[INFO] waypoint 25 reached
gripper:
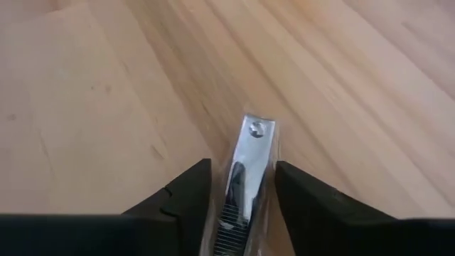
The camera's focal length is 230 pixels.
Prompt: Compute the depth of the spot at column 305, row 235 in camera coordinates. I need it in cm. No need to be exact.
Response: 8 centimetres

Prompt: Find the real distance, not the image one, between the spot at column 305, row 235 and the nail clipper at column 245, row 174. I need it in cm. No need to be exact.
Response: 3 centimetres

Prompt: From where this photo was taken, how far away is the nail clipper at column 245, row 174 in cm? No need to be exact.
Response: 10 centimetres

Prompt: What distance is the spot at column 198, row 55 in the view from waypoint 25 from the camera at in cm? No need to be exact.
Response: 14 centimetres

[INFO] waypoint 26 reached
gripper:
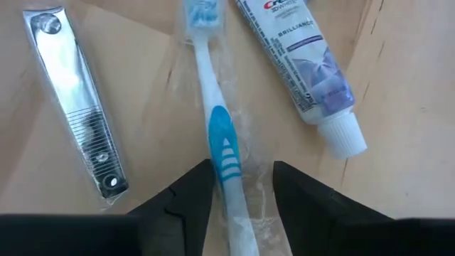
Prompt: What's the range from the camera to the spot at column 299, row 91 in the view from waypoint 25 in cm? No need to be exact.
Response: 13 centimetres

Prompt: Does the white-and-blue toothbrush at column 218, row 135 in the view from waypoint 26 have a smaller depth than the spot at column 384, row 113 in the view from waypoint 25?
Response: Yes

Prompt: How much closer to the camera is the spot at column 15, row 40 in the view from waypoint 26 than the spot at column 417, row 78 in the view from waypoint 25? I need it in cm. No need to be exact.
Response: 4 centimetres

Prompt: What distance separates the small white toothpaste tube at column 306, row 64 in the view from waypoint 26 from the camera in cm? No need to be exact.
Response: 10 centimetres

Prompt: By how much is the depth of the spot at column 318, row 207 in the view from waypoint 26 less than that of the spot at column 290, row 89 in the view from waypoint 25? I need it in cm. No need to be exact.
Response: 7 centimetres

